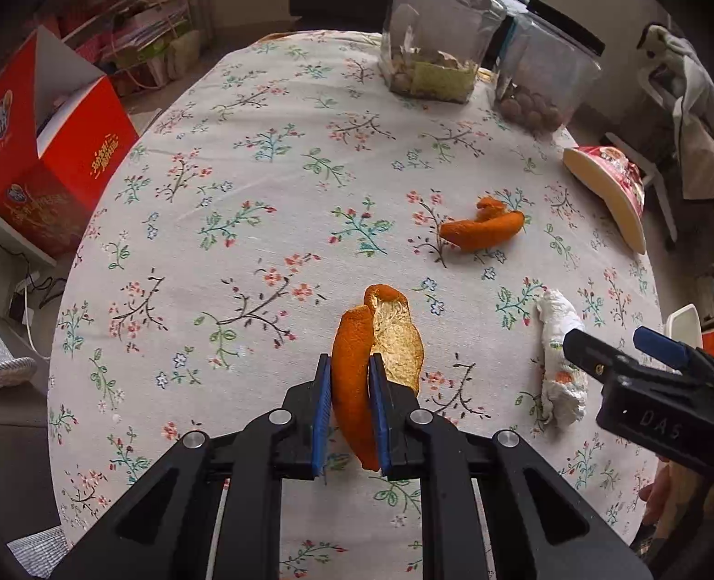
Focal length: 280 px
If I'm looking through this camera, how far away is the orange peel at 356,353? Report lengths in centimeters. It's 10.9 centimeters away.
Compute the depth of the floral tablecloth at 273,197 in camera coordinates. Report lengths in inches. About 7.0 inches.
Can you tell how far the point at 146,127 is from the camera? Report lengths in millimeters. Maybe 559 millimeters.
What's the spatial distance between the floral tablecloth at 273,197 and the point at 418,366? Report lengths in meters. Approximately 0.138 meters.
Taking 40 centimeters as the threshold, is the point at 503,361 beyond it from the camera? No
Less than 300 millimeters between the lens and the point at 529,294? Yes
